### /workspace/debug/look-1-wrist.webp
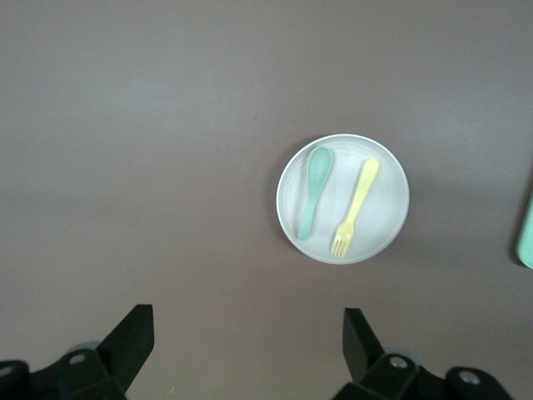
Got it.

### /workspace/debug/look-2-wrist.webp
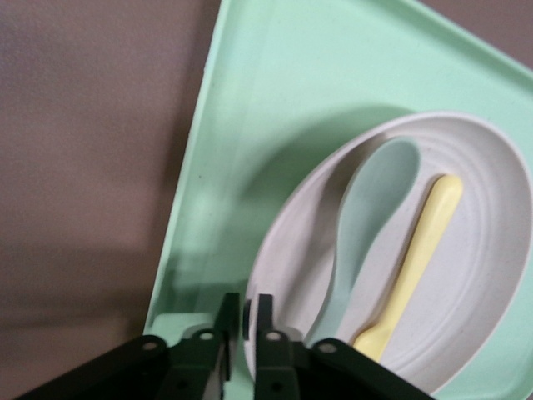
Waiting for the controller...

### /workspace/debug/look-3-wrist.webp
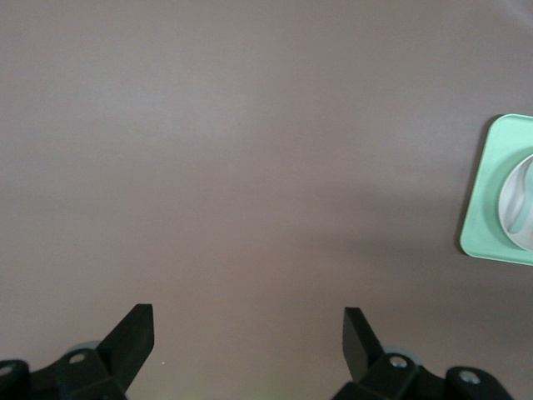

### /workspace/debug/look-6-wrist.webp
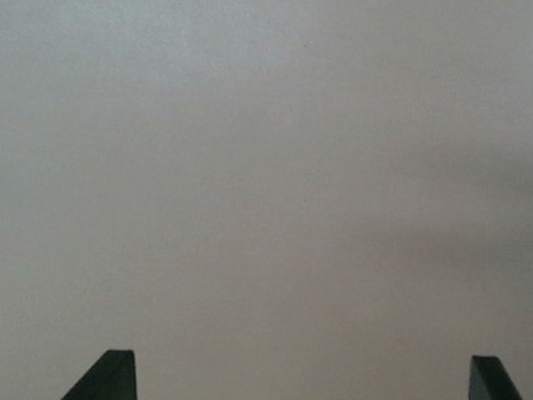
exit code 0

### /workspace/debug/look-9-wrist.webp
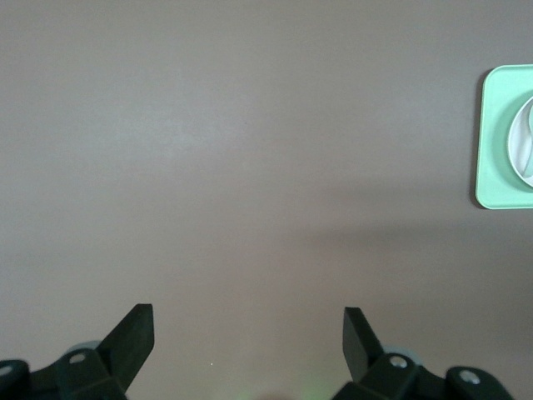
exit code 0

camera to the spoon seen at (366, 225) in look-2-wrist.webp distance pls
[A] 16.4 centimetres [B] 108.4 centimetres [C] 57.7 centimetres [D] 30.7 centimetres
[A] 16.4 centimetres
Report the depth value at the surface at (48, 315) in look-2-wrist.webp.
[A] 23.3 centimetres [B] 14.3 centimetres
[B] 14.3 centimetres
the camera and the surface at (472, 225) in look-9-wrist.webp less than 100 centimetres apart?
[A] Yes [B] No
[A] Yes
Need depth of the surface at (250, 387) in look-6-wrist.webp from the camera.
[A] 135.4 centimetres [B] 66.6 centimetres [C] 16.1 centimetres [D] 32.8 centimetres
[B] 66.6 centimetres
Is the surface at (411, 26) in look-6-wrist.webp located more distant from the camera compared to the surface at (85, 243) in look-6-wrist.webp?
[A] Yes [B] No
[B] No
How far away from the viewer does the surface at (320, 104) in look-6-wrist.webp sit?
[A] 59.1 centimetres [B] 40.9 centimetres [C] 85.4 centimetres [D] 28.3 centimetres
[A] 59.1 centimetres
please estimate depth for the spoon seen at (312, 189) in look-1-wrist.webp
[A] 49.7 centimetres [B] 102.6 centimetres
[A] 49.7 centimetres
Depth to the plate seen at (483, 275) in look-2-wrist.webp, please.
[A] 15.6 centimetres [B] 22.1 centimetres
[B] 22.1 centimetres
